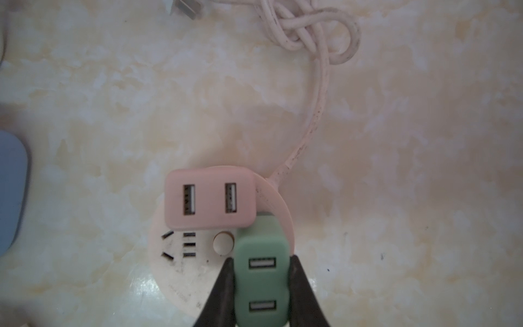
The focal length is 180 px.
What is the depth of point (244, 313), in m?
0.062
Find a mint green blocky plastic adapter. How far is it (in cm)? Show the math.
Pixel: (262, 252)
Opposite edges: (234, 269), (288, 269)
Span in pixels = 288 − 234 = 54 px
Actual span ≈ 2.2 cm
Distance = focal length × actual span / span in pixels = 180 × 2.2 / 54 = 7.3 cm
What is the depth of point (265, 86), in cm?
16.0
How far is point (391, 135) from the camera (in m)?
0.167
